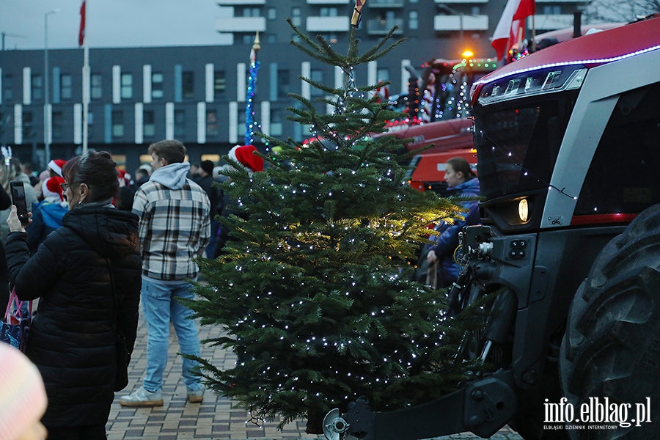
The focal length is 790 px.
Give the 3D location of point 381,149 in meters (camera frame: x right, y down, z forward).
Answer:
(0.28, -0.38, 4.18)

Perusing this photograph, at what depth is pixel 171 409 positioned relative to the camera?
6293 millimetres

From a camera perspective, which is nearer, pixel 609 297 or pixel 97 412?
pixel 609 297

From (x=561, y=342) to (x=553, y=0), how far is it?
221ft

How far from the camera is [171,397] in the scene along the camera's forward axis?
21.9ft

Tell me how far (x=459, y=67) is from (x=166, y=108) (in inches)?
1815

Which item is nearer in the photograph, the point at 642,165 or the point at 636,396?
the point at 636,396

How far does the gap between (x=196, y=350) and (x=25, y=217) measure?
2648mm

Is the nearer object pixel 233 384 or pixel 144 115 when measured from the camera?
pixel 233 384

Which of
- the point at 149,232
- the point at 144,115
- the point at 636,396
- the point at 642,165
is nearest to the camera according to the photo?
the point at 636,396

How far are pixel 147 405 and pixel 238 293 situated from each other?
9.18 feet

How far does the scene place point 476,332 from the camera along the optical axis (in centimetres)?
408

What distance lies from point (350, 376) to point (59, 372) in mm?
1443

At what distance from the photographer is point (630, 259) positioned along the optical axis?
118 inches

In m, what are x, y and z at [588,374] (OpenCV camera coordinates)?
(1.01, 0.61, 3.08)

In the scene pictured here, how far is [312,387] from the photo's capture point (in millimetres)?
3832

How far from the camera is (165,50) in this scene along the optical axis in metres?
57.2

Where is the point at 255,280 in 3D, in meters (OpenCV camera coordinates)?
(-0.37, 0.30, 3.87)

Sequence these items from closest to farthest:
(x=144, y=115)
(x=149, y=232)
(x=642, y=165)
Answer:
(x=642, y=165), (x=149, y=232), (x=144, y=115)

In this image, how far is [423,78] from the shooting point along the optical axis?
47.0 feet

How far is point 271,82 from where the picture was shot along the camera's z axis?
55.6 metres

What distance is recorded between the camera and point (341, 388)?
3.88m

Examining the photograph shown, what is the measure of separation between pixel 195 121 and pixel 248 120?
48568mm
